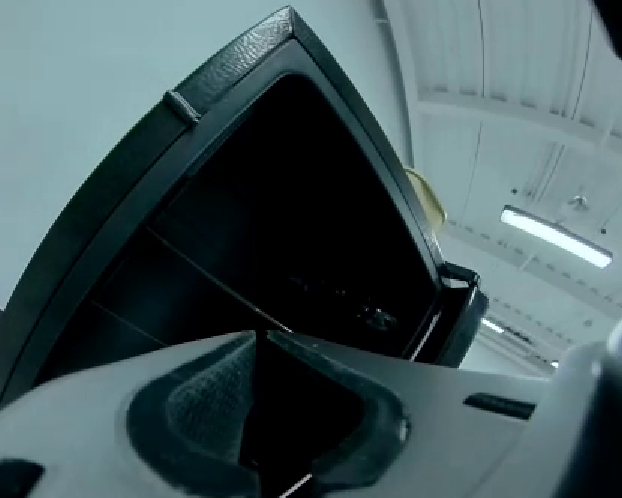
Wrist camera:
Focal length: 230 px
Looking through the camera, the spot at (x=84, y=92) is about 34.2 centimeters away.
Of the spot at (x=182, y=24) and the spot at (x=114, y=230), the camera is closer to the spot at (x=114, y=230).
Relative to the camera, the spot at (x=436, y=140) sits at a depth of 211.0 centimeters.
The estimated distance from the spot at (x=457, y=108) to the spot at (x=114, y=230) is 222.5 centimeters.
The distance of the spot at (x=182, y=24) from the spot at (x=84, y=92) is about 39.5 centimeters.
For the spot at (x=445, y=345) versus the spot at (x=457, y=108), closer to the camera is the spot at (x=445, y=345).
The spot at (x=430, y=111) has a depth from the camera of 169.7 centimeters.
